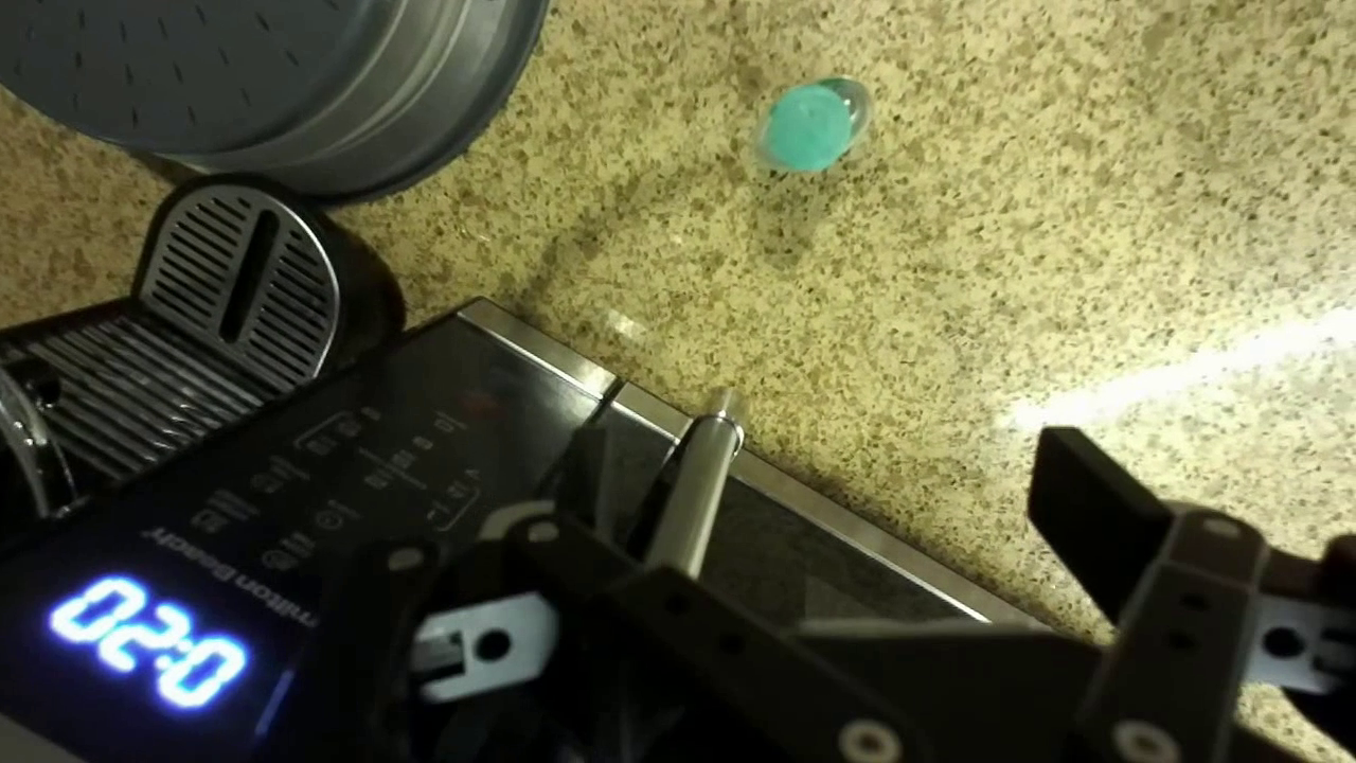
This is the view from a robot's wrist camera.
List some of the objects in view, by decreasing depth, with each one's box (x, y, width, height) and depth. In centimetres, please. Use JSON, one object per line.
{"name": "black coffee maker", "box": [0, 176, 405, 368], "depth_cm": 33.5}
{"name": "gray round container", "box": [0, 0, 548, 203], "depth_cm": 28.5}

